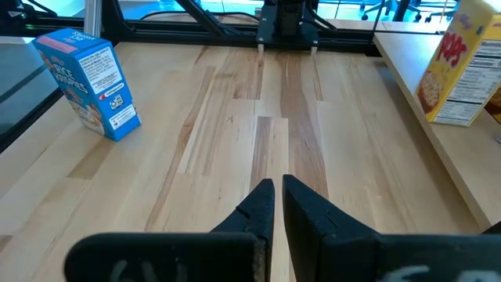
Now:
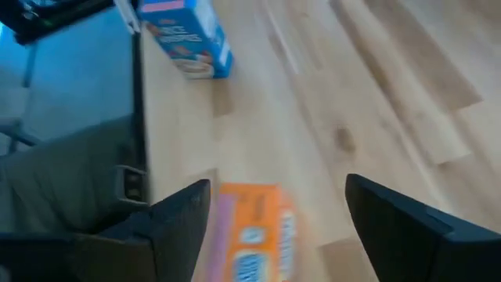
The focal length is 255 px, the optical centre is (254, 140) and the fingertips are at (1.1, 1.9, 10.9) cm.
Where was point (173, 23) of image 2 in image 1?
[62, 64]
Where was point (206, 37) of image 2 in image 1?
[92, 91]
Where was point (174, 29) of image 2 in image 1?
[63, 70]
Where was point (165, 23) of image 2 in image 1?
[56, 61]
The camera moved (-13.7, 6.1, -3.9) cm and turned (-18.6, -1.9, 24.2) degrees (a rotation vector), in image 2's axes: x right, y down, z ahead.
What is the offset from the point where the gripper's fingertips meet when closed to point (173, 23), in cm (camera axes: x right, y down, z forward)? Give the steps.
Same point in image 1: (62, 64)
Lens distortion: small
Corrected for the turn = (62, 64) rotated by (18.6, 1.9, -24.2) degrees = (23, 65)
Parallax in x = 23 - 173 = -150 px
Pixels from centre = 23 - 254 = -231 px
Depth = (focal length * move right - pixels from centre * move ahead) / parallax = (255 * (-13.7) - (-231) * (-3.9)) / (-150) = (-3493.5 - 900.9) / (-150) = -4394.4 / (-150) = 29.3 cm
Right of the camera ≈ -9.4 cm
Down from the camera ≈ -13.6 cm
From the fingertips = (right, down, depth) - fingertips = (-9.4, -13.6, 29.3) - (1.1, 1.9, 10.9) = (-10.5, -15.5, 18.4) cm
Between the fingers? no
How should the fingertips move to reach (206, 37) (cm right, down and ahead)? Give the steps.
Same point in image 1: (92, 91)
Lens distortion: small
Corrected for the turn = (92, 91) rotated by (18.6, 1.9, -24.2) degrees = (68, 79)
Parallax in x = 68 - 206 = -138 px
Pixels from centre = 68 - 254 = -186 px
Depth = (focal length * move right - pixels from centre * move ahead) / parallax = (255 * (-13.7) - (-186) * (-3.9)) / (-138) = (-3493.5 - 725.4) / (-138) = -4218.9 / (-138) = 30.6 cm
Right of the camera = (x - centre x) * depth / focal length = (206 - 254) * 30.6 / 255 = -5.8 cm
Down from the camera = (y - centre y) * depth / focal length = (37 - 140) * 30.6 / 255 = -12.4 cm
From the fingertips = (right, down, depth) - fingertips = (-5.8, -12.4, 30.6) - (1.1, 1.9, 10.9) = (-6.9, -14.3, 19.7) cm
Between the fingers? no
